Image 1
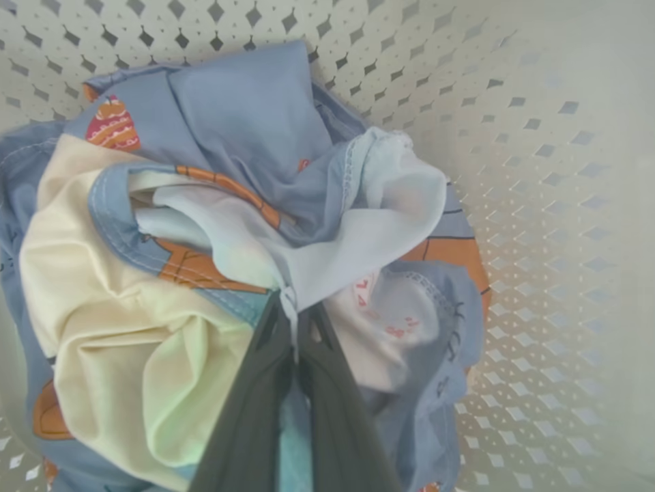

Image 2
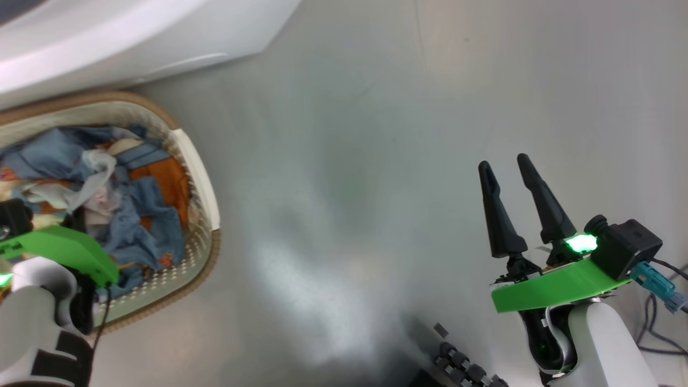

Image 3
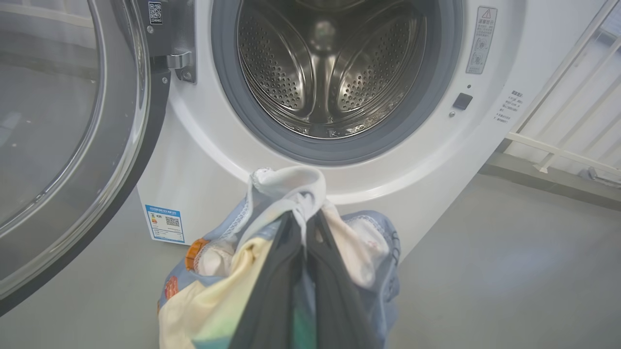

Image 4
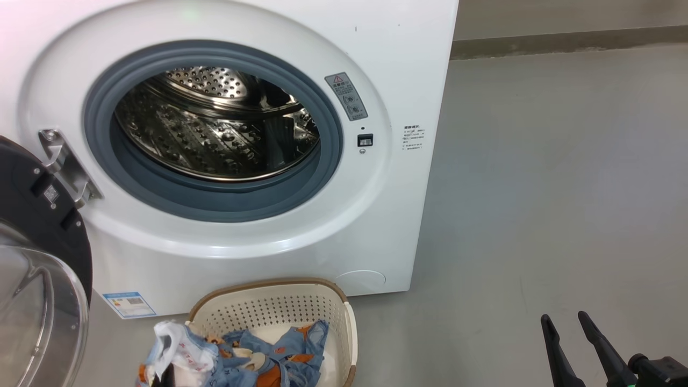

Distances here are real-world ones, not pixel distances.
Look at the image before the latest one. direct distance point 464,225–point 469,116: 67.8 cm.
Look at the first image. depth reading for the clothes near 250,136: 11.7 cm.
